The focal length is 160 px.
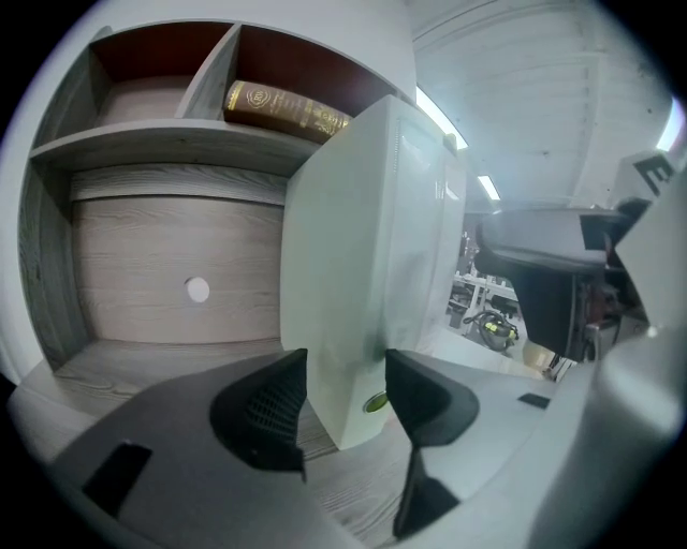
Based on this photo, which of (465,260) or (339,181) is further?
(465,260)

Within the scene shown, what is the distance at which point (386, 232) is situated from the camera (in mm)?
86

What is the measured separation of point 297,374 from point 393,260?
0.084 meters

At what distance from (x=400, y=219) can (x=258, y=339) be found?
0.350 meters

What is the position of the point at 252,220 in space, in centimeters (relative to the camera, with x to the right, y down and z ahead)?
(-16.6, -9.6, 25.9)

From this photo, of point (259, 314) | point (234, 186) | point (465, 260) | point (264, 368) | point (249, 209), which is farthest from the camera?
point (465, 260)

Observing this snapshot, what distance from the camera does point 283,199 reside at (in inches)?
10.57

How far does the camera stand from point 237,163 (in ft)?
0.638

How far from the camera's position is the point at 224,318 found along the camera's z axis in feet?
0.871

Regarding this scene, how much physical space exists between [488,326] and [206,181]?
2.215 meters

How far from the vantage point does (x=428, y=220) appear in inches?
3.97

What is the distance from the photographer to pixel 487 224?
0.073 metres

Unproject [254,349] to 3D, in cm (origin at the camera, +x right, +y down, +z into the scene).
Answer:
(-18.1, 15.1, 28.2)

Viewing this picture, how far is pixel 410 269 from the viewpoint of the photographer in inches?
3.94

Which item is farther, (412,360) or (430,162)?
(430,162)

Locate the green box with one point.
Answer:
(344, 247)

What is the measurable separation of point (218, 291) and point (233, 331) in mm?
89

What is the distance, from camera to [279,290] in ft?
1.028
